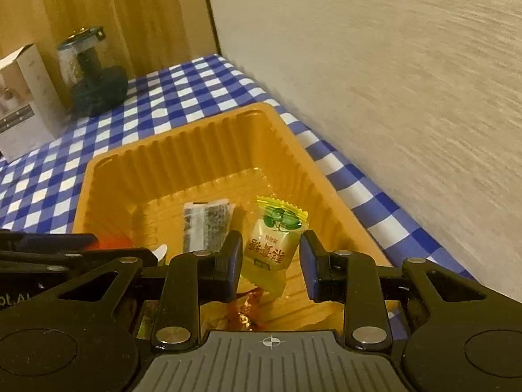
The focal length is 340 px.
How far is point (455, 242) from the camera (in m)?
0.232
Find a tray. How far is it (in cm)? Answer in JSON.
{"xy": [182, 140], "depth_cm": 35.1}
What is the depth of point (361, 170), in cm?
34.2
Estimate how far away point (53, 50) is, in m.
0.592
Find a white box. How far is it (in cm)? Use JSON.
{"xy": [19, 104], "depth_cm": 49.5}
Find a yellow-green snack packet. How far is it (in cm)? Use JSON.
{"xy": [272, 245], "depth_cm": 13.9}
